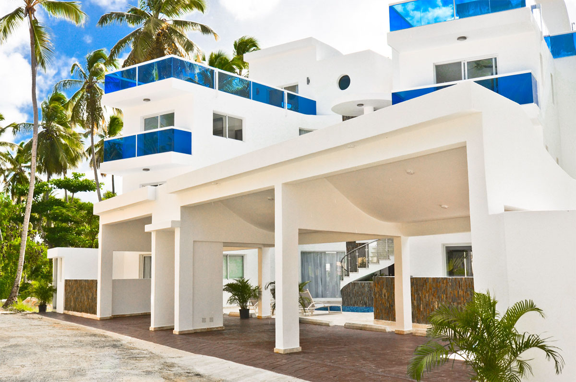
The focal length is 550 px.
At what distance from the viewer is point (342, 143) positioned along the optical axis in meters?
9.19

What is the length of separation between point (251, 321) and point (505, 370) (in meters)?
12.7

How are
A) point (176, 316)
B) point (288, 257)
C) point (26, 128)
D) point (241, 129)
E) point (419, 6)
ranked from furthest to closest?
point (26, 128)
point (241, 129)
point (419, 6)
point (176, 316)
point (288, 257)

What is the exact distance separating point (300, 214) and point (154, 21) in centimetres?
1888

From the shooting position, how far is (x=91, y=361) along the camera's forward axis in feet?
33.1

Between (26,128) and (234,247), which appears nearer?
(234,247)

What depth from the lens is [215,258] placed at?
15594 mm

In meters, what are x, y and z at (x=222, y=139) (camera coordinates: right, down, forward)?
(-2.59, -2.04, 21.59)

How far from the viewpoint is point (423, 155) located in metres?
8.70

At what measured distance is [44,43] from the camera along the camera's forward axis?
25.0 m

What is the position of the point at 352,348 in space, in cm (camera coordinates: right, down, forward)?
(136, 333, 1166)

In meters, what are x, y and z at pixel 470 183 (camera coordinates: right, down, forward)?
(2.46, -0.10, 7.39)

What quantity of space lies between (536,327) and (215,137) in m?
16.1

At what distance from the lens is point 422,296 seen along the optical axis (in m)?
15.1

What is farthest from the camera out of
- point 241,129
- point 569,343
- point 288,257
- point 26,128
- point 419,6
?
point 26,128

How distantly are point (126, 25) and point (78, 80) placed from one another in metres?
7.04

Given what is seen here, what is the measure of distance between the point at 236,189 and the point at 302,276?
16.1 m

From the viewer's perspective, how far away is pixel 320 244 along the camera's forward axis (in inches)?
1112

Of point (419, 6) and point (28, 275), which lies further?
point (28, 275)

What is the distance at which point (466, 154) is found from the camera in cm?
859

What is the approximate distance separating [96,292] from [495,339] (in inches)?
656

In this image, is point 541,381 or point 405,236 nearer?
point 541,381

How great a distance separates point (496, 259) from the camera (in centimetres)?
705
